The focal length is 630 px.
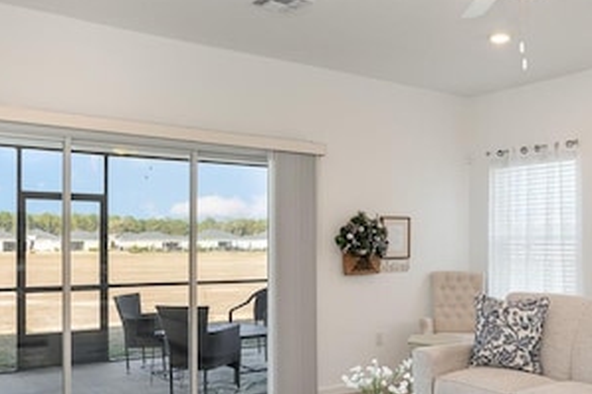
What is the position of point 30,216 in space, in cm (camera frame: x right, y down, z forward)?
(-172, 15, 451)

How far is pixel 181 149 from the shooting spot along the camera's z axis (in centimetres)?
499

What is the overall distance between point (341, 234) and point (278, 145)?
941mm

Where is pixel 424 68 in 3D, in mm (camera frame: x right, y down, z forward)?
(1117, -1092, 5389)

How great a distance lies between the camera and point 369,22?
14.2 feet

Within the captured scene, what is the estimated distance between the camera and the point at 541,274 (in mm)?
5458

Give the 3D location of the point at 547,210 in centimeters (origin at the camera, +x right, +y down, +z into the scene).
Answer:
(228, 12, 546)

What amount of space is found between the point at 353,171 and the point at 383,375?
318 centimetres

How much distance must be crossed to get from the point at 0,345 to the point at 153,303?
1.00m

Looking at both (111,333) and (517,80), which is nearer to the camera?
(111,333)

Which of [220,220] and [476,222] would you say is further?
[476,222]

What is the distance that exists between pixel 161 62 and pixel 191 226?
3.99 feet

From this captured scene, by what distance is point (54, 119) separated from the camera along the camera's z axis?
14.4 ft

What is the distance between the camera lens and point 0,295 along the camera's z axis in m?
4.44

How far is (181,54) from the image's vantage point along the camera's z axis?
4944mm

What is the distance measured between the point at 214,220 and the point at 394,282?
1.80 m

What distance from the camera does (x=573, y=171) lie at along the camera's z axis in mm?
5287

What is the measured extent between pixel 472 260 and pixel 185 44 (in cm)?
339

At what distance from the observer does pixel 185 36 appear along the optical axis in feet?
15.9

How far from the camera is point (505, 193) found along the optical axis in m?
5.92
